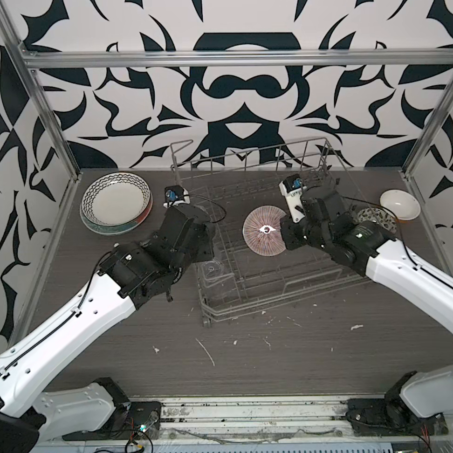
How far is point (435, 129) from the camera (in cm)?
111.6
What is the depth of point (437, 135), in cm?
113.0
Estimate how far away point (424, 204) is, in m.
1.203
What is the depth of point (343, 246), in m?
0.574
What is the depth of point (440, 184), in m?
1.118
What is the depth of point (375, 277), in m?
0.553
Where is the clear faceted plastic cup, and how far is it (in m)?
(212, 284), 0.734 m
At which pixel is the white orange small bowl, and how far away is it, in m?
(401, 205), 1.104 m
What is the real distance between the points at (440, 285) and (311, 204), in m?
0.225
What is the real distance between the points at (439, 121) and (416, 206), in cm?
27.3
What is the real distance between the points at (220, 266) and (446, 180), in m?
0.765
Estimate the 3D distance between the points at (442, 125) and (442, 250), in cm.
38.9
